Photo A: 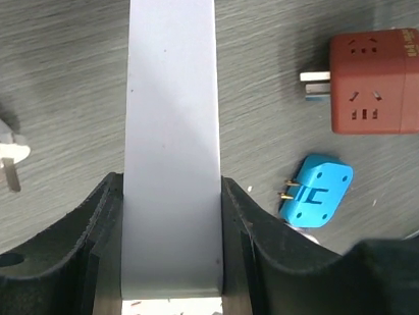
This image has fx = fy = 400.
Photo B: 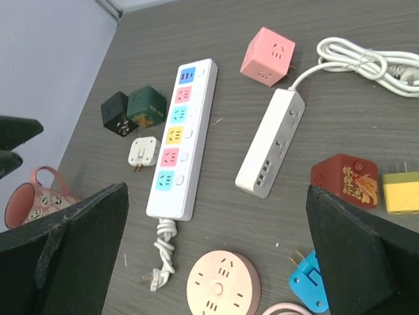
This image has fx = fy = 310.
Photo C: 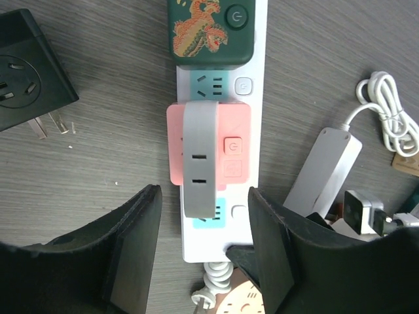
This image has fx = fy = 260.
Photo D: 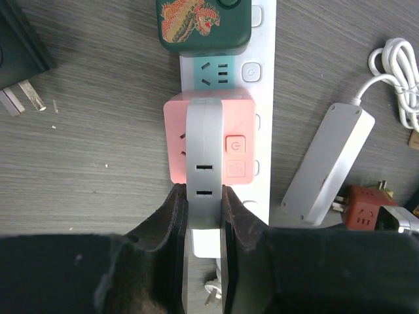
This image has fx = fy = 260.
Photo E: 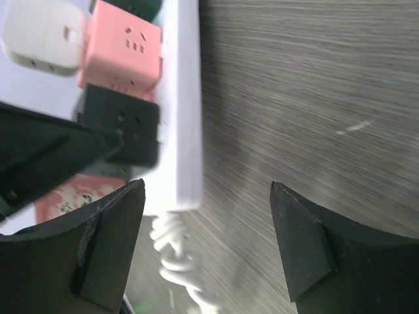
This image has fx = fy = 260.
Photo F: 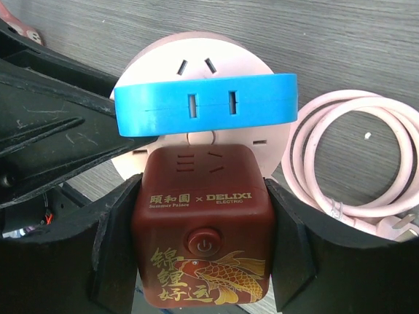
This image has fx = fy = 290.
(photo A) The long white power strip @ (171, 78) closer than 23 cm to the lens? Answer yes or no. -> Yes.
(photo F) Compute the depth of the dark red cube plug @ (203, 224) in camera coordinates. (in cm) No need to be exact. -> 10
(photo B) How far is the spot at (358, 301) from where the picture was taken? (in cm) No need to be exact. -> 9
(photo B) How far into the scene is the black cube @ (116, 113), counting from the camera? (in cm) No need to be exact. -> 62
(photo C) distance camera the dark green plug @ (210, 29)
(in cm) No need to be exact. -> 17
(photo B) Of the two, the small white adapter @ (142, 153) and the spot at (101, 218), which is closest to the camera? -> spot at (101, 218)
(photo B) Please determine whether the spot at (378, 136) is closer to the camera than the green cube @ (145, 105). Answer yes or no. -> Yes.
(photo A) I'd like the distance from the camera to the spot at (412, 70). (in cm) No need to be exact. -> 24
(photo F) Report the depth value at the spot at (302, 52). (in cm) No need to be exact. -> 23
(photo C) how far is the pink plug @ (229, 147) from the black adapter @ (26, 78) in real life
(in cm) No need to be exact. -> 14
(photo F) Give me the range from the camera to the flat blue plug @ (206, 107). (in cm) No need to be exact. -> 11
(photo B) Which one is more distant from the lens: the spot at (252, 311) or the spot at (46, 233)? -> spot at (252, 311)
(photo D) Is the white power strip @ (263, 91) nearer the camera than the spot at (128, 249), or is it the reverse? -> spot at (128, 249)
